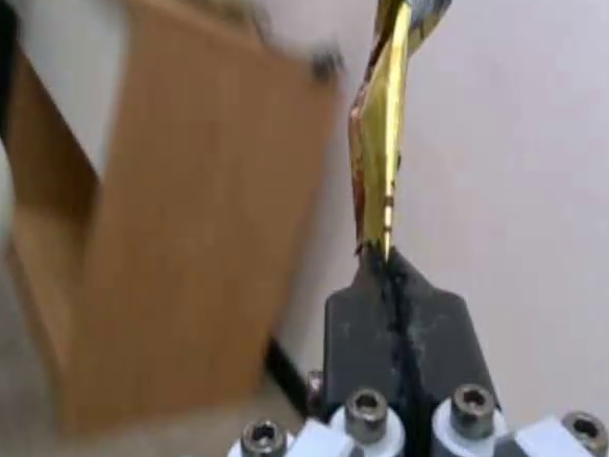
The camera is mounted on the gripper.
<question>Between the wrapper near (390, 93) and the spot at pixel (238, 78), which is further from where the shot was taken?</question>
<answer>The spot at pixel (238, 78)</answer>
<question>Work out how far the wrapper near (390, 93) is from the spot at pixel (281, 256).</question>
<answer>Roughly 694 mm</answer>
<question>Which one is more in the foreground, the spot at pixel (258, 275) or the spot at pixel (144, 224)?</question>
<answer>The spot at pixel (144, 224)</answer>
